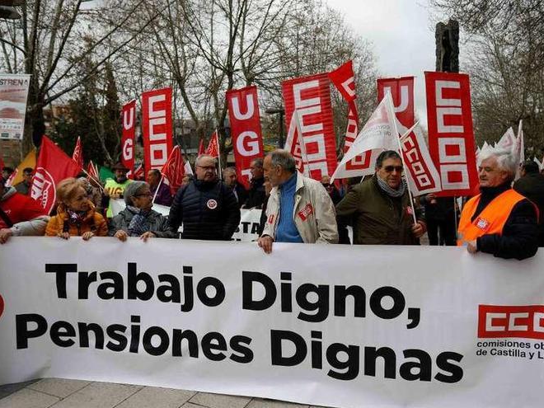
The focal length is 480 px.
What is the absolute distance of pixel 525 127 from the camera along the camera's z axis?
33814mm

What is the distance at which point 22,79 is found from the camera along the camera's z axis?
7.27 m

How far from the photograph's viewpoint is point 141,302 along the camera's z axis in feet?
12.1

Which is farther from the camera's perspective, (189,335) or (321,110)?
(321,110)

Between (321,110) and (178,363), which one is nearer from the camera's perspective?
(178,363)

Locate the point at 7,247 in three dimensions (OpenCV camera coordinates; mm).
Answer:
(-2004, 332, 3767)

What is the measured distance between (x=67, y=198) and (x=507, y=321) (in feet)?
10.8

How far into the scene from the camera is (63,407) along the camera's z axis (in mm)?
3286

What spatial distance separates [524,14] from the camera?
9300mm

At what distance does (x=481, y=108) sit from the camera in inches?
1416

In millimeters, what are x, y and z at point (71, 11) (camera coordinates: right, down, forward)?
(-4866, -4669, 11968)

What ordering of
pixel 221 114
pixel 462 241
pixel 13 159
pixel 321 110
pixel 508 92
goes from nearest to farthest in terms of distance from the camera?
pixel 462 241 < pixel 321 110 < pixel 221 114 < pixel 508 92 < pixel 13 159

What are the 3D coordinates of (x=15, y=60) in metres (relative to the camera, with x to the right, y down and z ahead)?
(-7.87, -4.41, 15.21)

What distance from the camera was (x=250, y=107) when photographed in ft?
25.2

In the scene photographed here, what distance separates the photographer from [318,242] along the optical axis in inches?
138

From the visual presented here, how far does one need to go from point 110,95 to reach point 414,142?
73.3 ft

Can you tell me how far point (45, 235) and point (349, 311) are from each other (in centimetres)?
249

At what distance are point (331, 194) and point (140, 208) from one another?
4399 mm

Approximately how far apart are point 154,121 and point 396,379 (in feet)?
19.8

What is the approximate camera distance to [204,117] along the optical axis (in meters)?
23.9

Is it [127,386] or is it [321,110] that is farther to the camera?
[321,110]

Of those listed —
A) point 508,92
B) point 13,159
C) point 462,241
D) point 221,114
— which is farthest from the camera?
point 13,159

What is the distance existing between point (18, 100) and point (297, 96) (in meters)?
4.14
